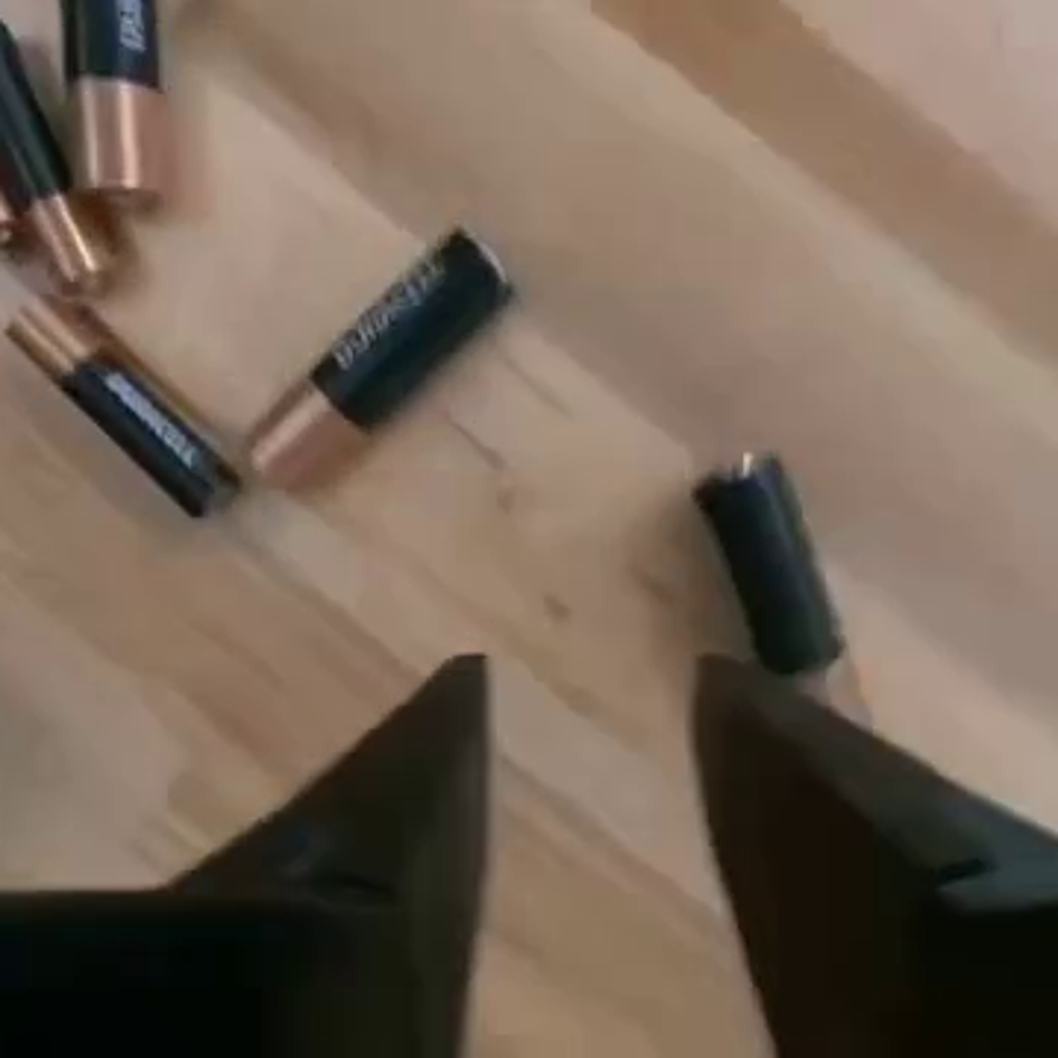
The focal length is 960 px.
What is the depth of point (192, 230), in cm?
15.4
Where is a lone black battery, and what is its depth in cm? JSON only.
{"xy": [768, 568], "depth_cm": 14.8}
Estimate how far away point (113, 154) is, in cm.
14.9
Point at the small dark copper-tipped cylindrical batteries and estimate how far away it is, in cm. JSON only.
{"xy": [72, 242], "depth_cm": 15.1}
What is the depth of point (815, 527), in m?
0.15
